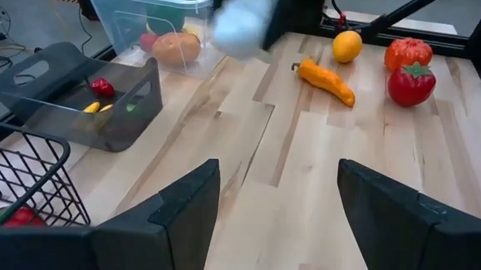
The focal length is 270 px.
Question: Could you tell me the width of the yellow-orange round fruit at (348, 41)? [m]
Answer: 0.057 m

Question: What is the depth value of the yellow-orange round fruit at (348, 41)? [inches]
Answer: 20.7 in

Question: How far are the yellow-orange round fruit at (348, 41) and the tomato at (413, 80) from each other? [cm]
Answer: 15.6 cm

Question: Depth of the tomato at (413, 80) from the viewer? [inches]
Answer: 16.5 in

